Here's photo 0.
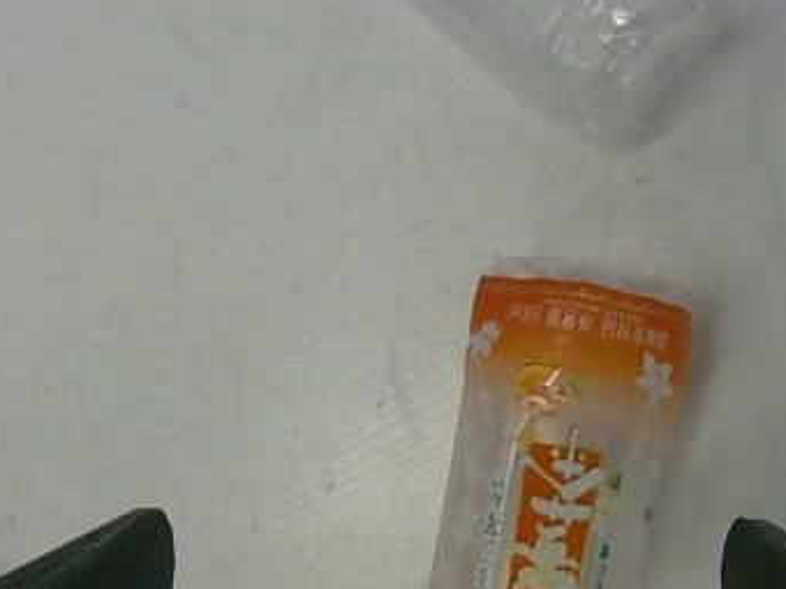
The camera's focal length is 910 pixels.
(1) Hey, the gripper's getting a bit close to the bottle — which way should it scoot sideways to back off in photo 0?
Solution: left
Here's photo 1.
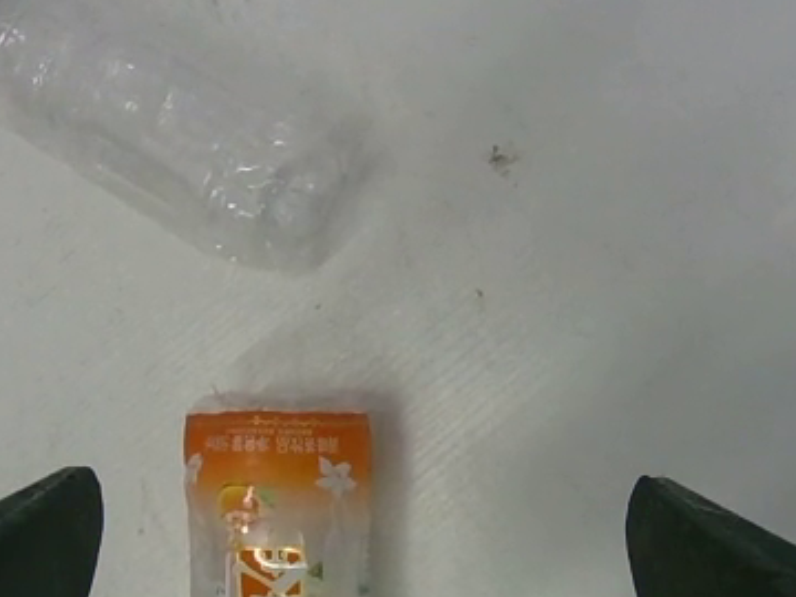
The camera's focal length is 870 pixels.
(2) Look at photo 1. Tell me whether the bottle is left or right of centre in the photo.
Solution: left
